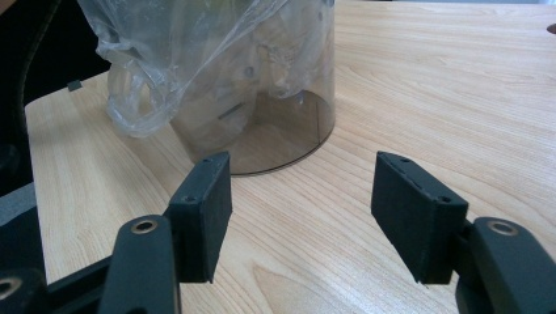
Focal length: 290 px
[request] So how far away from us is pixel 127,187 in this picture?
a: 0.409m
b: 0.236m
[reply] b
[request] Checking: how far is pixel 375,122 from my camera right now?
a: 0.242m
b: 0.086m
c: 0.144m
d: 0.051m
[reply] a
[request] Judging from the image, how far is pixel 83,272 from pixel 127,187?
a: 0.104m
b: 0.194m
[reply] b
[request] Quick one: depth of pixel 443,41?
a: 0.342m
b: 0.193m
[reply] a
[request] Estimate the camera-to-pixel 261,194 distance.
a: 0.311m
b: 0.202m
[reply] b
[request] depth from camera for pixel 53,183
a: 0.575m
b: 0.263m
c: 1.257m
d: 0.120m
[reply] b
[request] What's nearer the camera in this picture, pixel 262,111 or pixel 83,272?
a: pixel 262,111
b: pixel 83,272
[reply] b
